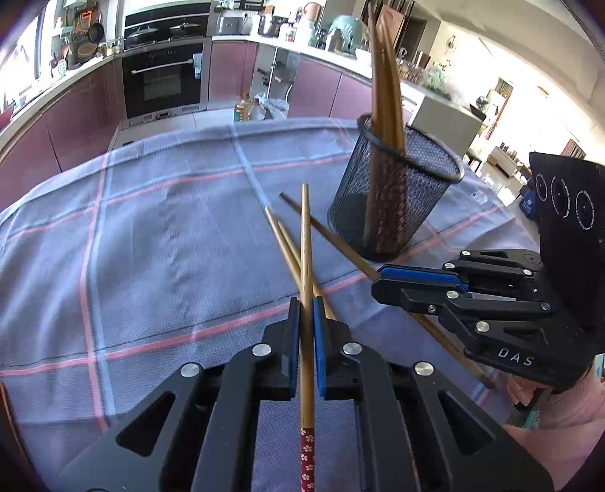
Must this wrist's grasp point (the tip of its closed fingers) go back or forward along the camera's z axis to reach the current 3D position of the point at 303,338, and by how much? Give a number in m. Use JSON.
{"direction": "back", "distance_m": 0.025}

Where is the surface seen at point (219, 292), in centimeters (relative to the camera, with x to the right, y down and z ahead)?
(-5.7, 3.2, 14.5)

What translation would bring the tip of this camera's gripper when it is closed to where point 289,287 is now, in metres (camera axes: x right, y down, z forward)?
(-0.010, -0.005, 0.030)

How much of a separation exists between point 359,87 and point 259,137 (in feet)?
2.408

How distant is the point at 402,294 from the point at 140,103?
241.2cm

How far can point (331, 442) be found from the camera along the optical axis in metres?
0.099

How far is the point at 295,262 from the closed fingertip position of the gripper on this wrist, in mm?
46

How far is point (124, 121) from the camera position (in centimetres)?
144.0

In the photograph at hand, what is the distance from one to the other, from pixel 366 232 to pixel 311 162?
0.127 meters

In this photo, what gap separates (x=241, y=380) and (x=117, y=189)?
22.5 cm

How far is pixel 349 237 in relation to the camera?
0.189m

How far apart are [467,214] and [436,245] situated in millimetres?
129

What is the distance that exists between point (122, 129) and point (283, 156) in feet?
7.567

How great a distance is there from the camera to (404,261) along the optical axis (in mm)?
199

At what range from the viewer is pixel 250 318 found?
0.141 metres

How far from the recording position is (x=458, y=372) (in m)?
0.138

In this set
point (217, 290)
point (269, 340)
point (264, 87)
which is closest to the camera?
point (269, 340)

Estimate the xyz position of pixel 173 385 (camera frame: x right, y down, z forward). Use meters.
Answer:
(-0.042, 0.045, 0.056)

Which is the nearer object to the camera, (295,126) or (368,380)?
(368,380)

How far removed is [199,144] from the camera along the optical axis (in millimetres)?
233

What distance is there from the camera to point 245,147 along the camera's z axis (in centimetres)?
25.2

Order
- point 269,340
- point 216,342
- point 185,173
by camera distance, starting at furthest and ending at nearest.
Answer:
point 185,173 > point 216,342 > point 269,340

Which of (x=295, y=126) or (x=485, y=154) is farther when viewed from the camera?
(x=485, y=154)

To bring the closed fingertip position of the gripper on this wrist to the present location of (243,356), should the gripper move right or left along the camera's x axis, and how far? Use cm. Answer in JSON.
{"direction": "left", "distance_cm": 2.2}

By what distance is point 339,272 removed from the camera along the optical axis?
0.585 feet

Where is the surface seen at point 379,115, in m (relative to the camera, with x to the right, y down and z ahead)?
(0.058, -0.100, 0.155)

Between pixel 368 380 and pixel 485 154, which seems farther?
pixel 485 154
